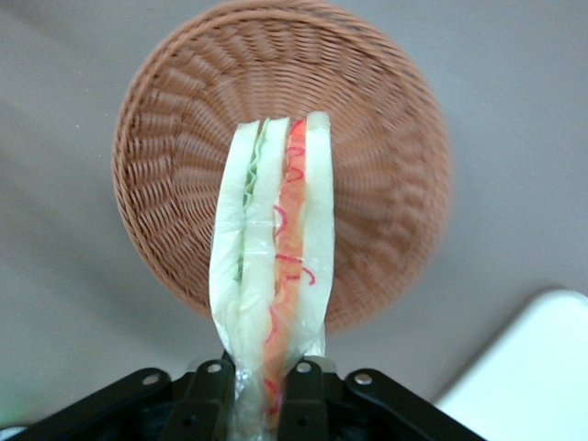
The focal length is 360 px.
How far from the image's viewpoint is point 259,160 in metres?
0.15

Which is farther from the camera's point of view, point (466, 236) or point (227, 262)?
point (466, 236)

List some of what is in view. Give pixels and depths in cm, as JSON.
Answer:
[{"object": "basket", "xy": [175, 147], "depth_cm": 35.2}, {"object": "sandwich", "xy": [274, 266], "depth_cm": 13.0}]

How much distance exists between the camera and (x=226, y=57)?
12.12 inches

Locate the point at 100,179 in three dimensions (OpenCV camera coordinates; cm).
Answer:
(-21.3, -5.0, 38.6)

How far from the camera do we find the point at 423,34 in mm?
309

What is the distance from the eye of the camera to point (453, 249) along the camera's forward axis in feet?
1.17

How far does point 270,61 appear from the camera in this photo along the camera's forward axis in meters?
0.32

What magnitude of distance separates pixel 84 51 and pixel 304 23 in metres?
0.23

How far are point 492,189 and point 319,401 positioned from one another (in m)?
0.31

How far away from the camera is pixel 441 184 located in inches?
11.24

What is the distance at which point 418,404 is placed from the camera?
0.10 metres

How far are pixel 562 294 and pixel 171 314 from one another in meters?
0.42

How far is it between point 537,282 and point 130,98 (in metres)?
0.42

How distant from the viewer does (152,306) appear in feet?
1.39

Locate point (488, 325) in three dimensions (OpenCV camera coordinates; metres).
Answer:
(0.203, 0.106, 0.375)

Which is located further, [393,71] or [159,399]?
[393,71]
